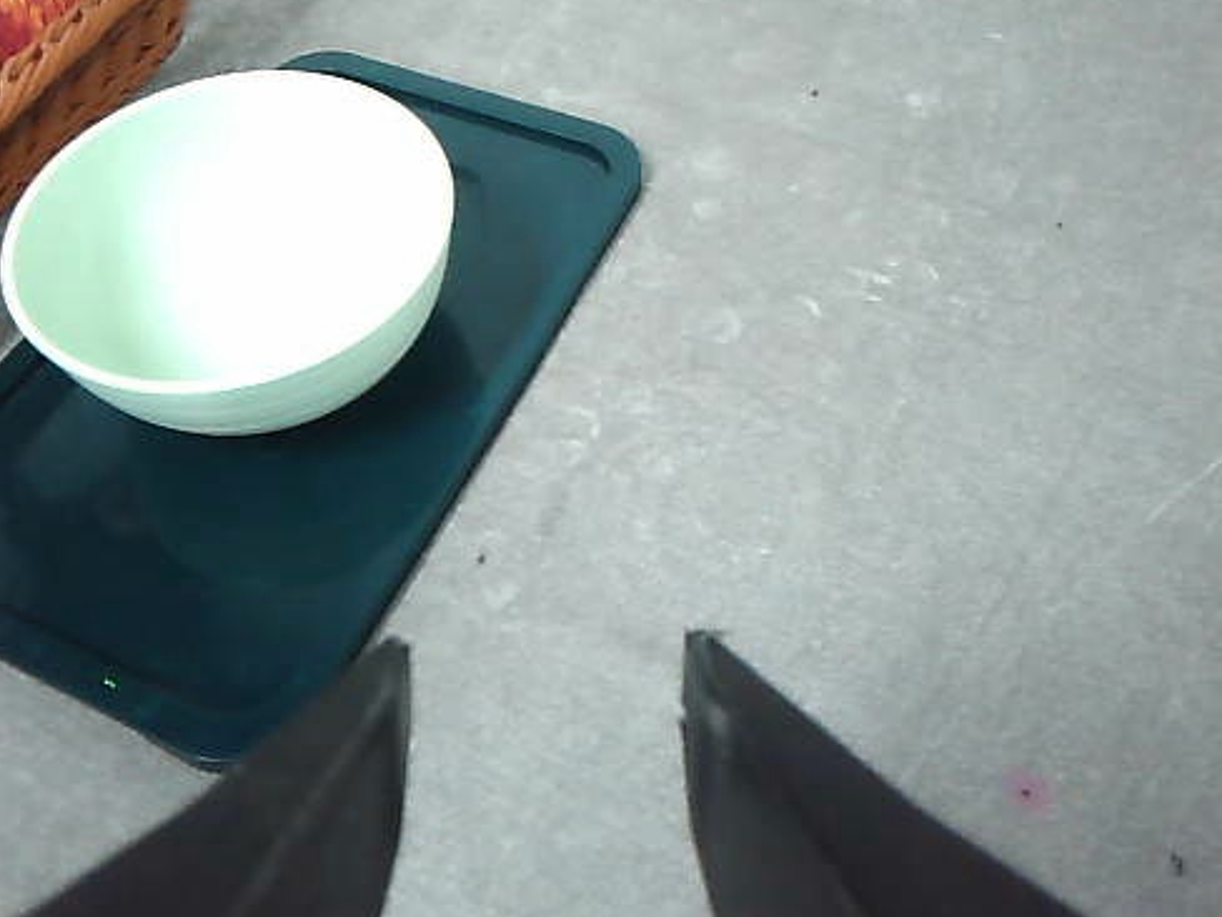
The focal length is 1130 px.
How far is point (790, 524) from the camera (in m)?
0.341
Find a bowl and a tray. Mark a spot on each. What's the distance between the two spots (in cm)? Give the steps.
Bowl: at (224, 259), depth ≈ 38.7 cm
Tray: at (189, 580), depth ≈ 33.6 cm
Offset in the image plane ≈ 10.1 cm
Depth offset = 38.7 - 33.6 = 5.1 cm
Straight-line distance = √(offset in the image plane² + depth offset²) = √(10.1² + 5.1²) = 11.3 cm
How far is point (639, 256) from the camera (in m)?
0.408
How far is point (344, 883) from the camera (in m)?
0.095
